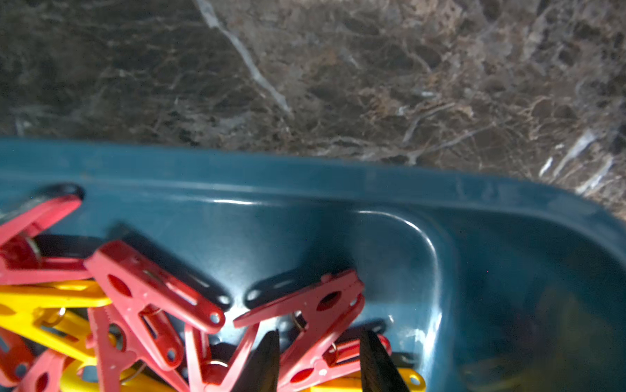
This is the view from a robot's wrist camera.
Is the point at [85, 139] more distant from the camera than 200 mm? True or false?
false
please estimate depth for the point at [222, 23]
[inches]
3.7 in
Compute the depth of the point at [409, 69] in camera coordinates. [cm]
9.8 cm
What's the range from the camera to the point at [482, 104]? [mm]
101 mm
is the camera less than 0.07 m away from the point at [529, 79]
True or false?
false
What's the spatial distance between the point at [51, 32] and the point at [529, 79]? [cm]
19.0 cm
